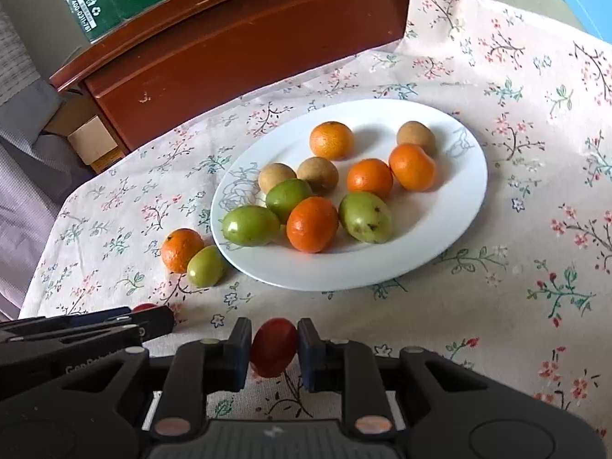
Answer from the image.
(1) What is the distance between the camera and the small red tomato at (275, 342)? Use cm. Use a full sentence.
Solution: The camera sees the small red tomato at (275, 342) at a depth of 12.8 cm.
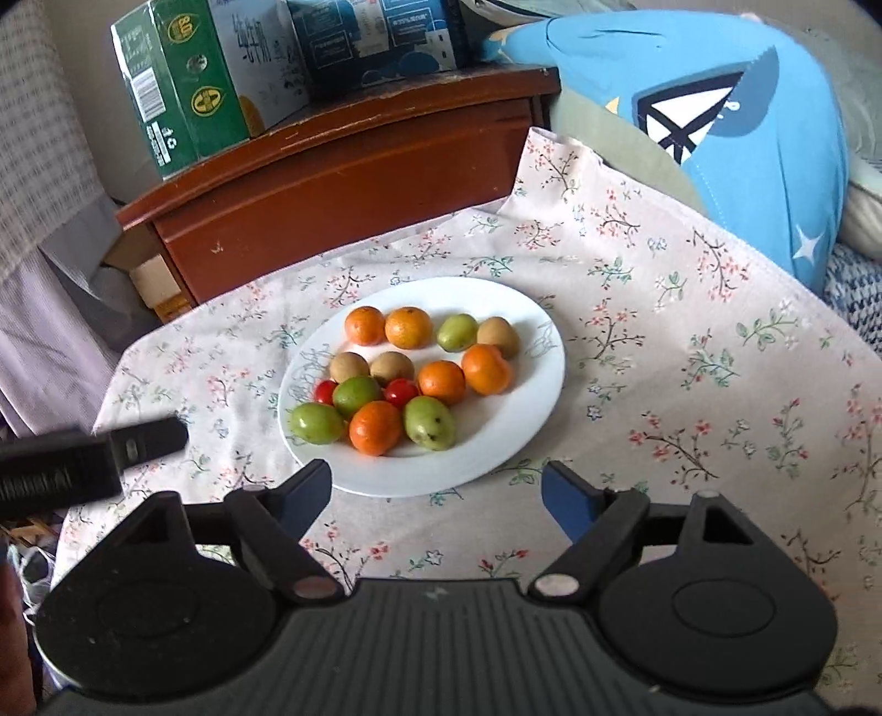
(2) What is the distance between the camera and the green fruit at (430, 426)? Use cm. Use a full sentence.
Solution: The camera sees the green fruit at (430, 426) at a depth of 22.9 cm.
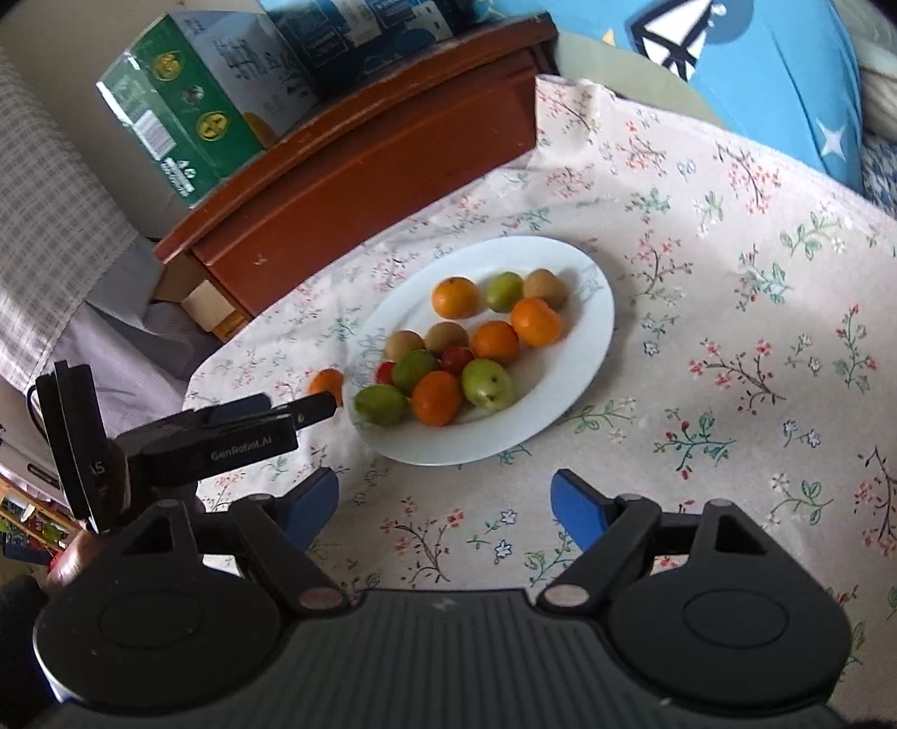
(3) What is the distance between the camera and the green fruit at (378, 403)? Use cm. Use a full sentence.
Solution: The camera sees the green fruit at (378, 403) at a depth of 26.0 cm.
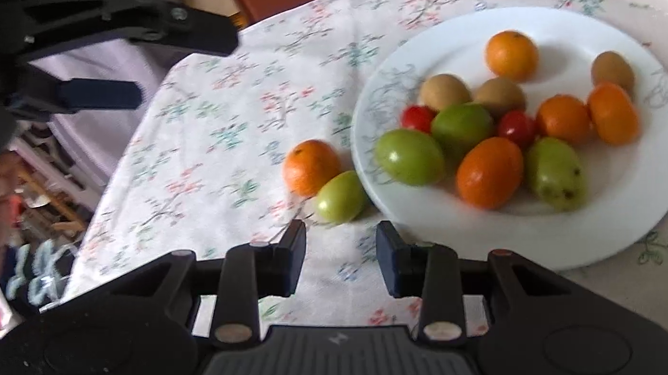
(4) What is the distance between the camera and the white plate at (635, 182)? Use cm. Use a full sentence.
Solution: The camera sees the white plate at (635, 182) at a depth of 12.5 cm.
